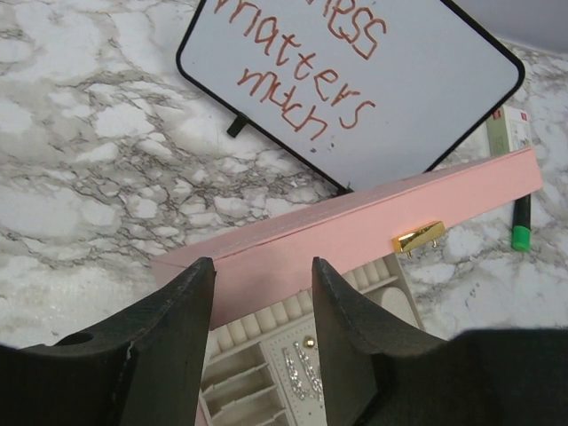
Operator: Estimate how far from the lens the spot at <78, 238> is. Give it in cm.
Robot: 36.1 centimetres
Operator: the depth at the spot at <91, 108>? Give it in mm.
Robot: 396 millimetres
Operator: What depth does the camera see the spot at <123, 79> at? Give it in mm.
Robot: 417 millimetres
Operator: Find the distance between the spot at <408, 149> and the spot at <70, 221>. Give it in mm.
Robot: 350 millimetres
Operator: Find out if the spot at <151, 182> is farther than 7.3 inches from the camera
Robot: yes
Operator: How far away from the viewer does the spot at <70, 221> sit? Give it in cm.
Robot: 36.3 centimetres
